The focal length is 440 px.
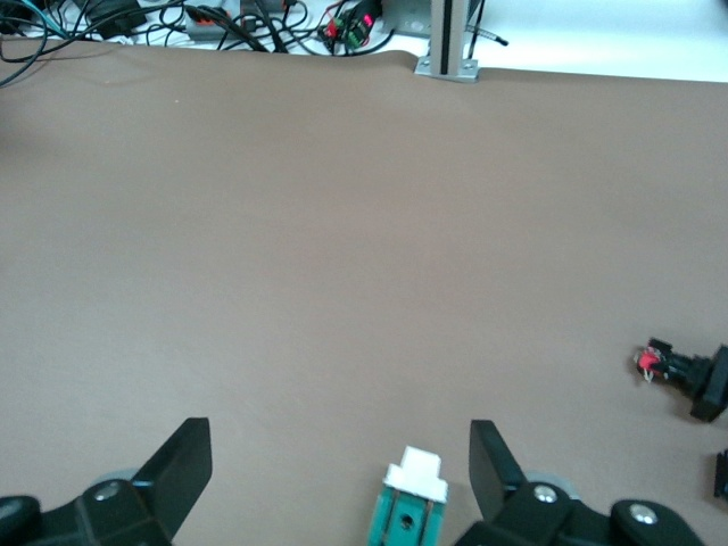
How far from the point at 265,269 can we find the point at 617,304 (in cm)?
33.0

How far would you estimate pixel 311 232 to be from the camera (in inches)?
18.23

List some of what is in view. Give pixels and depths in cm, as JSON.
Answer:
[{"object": "switch", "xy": [410, 509], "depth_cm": 27.7}]

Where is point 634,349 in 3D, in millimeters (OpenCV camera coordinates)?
(223, 60, 366)

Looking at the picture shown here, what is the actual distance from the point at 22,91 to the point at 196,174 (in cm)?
37.4

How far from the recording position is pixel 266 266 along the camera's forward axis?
44.5cm

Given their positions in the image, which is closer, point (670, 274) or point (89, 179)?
point (670, 274)

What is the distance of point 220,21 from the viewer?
0.657 metres

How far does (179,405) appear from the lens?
1.230ft

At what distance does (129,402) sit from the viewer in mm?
381

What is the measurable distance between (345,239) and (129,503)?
36.8cm

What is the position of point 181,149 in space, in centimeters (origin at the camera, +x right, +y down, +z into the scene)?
(-23.5, -16.2, 55.3)

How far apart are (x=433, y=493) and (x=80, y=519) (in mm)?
229

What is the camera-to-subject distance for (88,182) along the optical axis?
537 millimetres

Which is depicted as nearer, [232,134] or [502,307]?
[502,307]

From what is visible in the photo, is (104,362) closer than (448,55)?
Yes

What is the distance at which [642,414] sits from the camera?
1.110 feet

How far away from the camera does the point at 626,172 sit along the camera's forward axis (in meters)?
0.469
